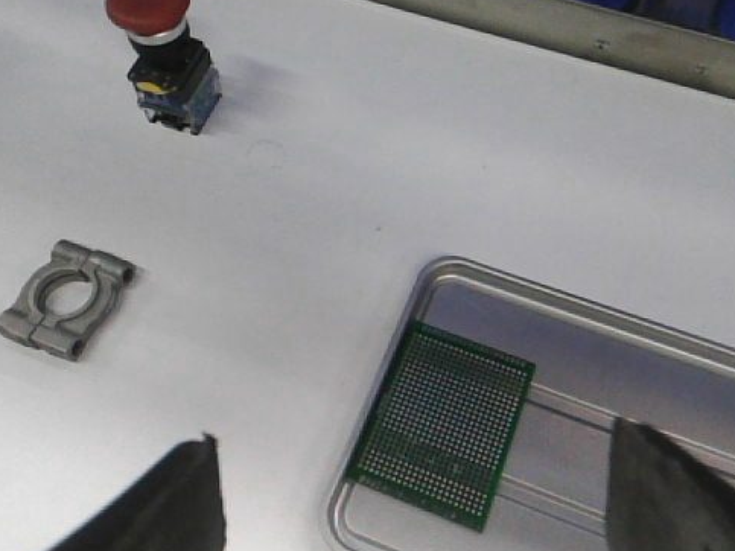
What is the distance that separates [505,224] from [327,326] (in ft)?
0.335

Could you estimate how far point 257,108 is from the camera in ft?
1.327

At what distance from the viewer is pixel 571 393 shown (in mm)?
320

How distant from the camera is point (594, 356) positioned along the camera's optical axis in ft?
1.074

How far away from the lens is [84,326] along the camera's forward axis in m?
0.334

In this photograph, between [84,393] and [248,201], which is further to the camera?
[248,201]

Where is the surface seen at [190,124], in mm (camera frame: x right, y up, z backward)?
(-90, 77, -390)

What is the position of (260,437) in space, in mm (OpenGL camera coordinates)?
(-45, -68, -318)

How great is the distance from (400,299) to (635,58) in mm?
191

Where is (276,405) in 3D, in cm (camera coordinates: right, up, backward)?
(-3.9, -5.6, -32.4)

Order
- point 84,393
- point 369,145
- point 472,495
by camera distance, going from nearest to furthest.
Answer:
point 472,495 < point 84,393 < point 369,145

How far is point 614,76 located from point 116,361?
0.972 feet

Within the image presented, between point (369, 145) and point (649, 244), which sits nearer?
point (649, 244)

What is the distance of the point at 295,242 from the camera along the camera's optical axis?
363 mm

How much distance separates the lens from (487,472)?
0.304m

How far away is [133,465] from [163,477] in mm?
229

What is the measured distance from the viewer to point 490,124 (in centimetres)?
39.5

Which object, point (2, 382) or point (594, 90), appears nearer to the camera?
point (2, 382)

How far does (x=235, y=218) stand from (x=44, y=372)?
4.29 inches

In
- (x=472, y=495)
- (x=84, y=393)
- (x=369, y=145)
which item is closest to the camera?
(x=472, y=495)

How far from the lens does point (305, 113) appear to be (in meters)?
0.402

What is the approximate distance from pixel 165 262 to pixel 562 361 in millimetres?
190

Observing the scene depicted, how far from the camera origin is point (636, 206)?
1.206 feet
